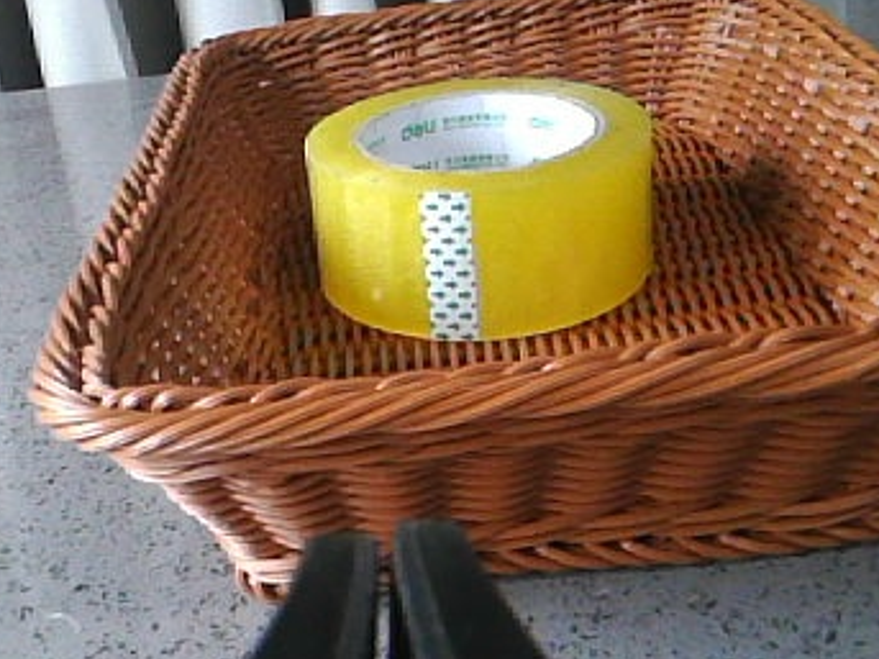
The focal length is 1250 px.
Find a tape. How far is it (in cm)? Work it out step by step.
Location: (480, 206)
Edge pixels: (313, 210), (649, 210)
Apparent span = 649 - 313 = 336 px
Physical span: about 10.6 cm
Depth = focal length * physical span / apparent span = 1250 * 10.6 / 336 = 39.4 cm
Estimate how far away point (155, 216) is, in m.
0.355
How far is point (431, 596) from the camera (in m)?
0.095
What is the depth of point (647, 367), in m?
0.241
